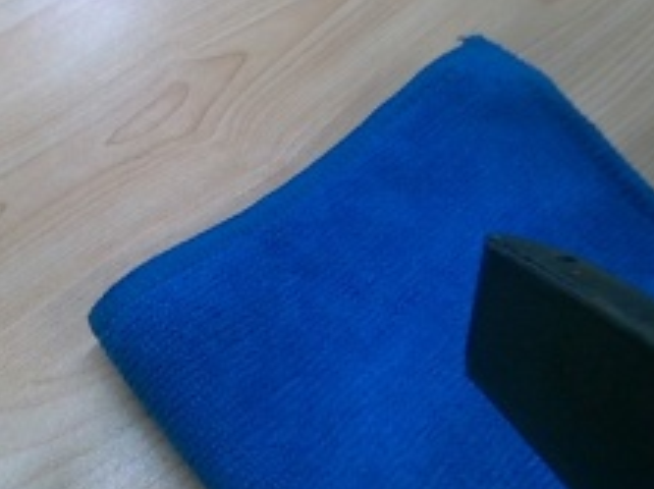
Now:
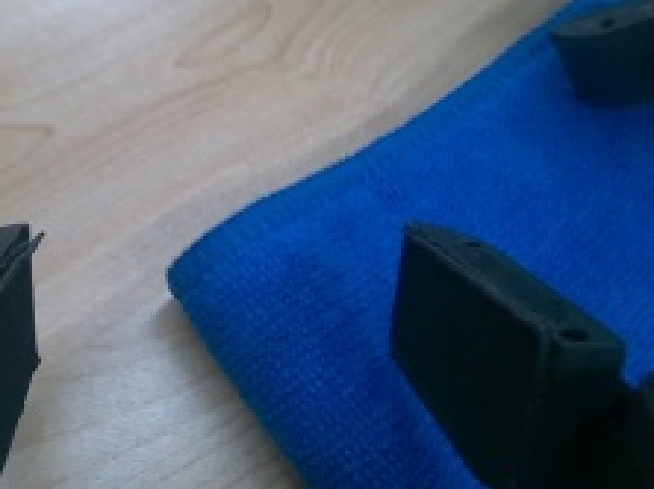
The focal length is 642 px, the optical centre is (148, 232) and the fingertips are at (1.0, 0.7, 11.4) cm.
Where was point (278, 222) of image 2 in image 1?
[169, 273]
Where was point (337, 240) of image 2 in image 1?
[220, 283]
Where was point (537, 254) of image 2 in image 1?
[403, 281]
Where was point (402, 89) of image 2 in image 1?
[298, 148]
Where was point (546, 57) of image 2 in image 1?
[408, 115]
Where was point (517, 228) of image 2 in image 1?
[384, 262]
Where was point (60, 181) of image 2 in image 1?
[11, 248]
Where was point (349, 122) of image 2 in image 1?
[252, 181]
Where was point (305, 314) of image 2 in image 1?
[187, 345]
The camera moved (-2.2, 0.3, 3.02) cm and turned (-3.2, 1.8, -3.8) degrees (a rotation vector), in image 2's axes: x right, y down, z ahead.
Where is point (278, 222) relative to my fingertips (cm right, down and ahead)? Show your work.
In image 1: (169, 273)
Lens distortion: small
Without the rotation = (169, 273) rotated by (3.2, -1.8, 3.8) degrees = (147, 238)
Parallax in x = 147 − 278 = -131 px
Pixels from centre = 147 − 148 = -1 px
Depth = (focal length × move right − pixels from centre × move ahead) / parallax = (642 × (-2.2) − (-1) × 3.02) / (-131) = (-1412.4 − (-3.02)) / (-131) = -1409.38 / (-131) = 10.8 cm
Right of the camera = (x − centre x) × depth / focal length = (278 − 148) × 10.8 / 642 = 2.2 cm
Down from the camera = (y − centre y) × depth / focal length = (222 − 232) × 10.8 / 642 = -0.2 cm
From the fingertips = (right, down, depth) − fingertips = (2.2, -0.2, 10.8) − (1.0, 0.7, 11.4) = (1.2, -0.9, -0.6) cm
Would closing now pinch that exact spot? maybe
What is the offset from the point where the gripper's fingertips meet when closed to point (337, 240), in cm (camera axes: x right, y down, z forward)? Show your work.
In image 1: (220, 283)
Lens distortion: small
Without the rotation = (220, 283) rotated by (3.2, -1.8, 3.8) degrees = (197, 251)
Parallax in x = 197 − 337 = -140 px
Pixels from centre = 197 − 148 = 49 px
Depth = (focal length × move right − pixels from centre × move ahead) / parallax = (642 × (-2.2) − 49 × 3.02) / (-140) = (-1412.4 − 147.98) / (-140) = -1560.38 / (-140) = 11.1 cm
Right of the camera = (x − centre x) × depth / focal length = (337 − 148) × 11.1 / 642 = 3.3 cm
Down from the camera = (y − centre y) × depth / focal length = (240 − 232) × 11.1 / 642 = 0.1 cm
From the fingertips = (right, down, depth) − fingertips = (3.3, 0.1, 11.1) − (1.0, 0.7, 11.4) = (2.3, -0.6, -0.3) cm
Would closing now pinch that exact spot? maybe
